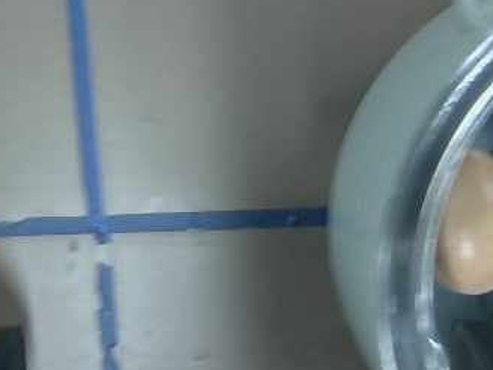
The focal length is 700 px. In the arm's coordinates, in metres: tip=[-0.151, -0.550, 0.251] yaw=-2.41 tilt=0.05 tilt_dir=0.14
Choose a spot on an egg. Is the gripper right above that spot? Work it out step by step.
Egg: at (483, 233)
Where the gripper would land: (217, 155)
Gap right in the image ≈ 0.112 m
Gap up in the image ≈ -0.015 m
Image right, in the arm's axes = (cos(yaw), sin(yaw)) = (cos(-2.41), sin(-2.41)) = (-0.744, -0.668)
Image up, in the arm's axes = (-sin(yaw), cos(yaw)) = (0.668, -0.744)
Move = gap right * image right + gap up * image up = 0.112 * (-0.744, -0.668) + (-0.015) * (0.668, -0.744) = (-0.093, -0.064) m
Goal = tip + move = (-0.151, -0.550) + (-0.093, -0.064) = (-0.244, -0.614) m
Length of the move = sqrt((-0.093)^2 + (-0.064)^2) = 0.113 m
Lined up (within 0.02 m)? 0.113 >= 0.02, so no
